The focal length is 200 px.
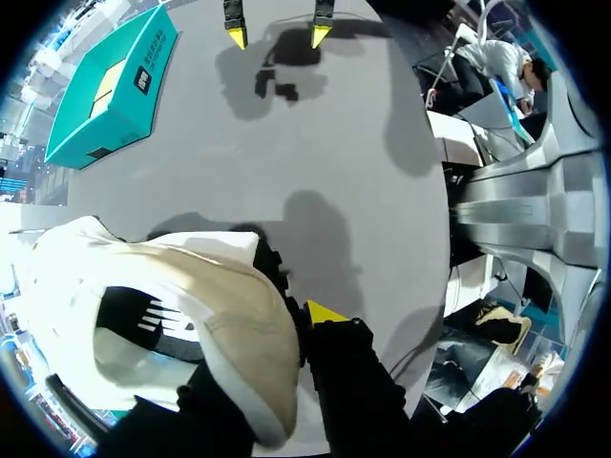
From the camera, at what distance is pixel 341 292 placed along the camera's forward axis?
1.114 ft

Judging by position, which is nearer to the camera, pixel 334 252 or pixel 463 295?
pixel 334 252

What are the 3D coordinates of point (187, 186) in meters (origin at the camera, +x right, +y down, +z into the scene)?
(-0.195, -0.074, 0.312)

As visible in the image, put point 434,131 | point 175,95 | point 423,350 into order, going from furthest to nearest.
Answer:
point 434,131 → point 423,350 → point 175,95

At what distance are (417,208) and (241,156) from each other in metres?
0.343

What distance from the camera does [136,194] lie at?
30.1cm

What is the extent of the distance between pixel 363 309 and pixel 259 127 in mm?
381

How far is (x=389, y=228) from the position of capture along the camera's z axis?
343 millimetres

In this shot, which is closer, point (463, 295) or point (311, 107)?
point (311, 107)

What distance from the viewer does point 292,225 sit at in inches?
12.97

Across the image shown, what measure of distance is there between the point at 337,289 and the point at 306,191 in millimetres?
177

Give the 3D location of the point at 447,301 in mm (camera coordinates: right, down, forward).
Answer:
(585, 290, 599)

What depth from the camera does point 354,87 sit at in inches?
13.00

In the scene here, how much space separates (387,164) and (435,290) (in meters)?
0.293

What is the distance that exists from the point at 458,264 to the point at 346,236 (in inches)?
24.81

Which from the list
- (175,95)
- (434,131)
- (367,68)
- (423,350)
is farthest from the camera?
(434,131)

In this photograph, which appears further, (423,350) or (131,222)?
(423,350)

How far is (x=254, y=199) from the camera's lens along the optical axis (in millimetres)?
323

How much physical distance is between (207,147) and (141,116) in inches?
6.59

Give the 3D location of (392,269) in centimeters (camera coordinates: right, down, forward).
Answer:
(17.7, 7.7, 34.6)

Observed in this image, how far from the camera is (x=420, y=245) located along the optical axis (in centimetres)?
35.0

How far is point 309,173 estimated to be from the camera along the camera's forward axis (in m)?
0.329

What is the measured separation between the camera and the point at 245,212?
1.057 ft
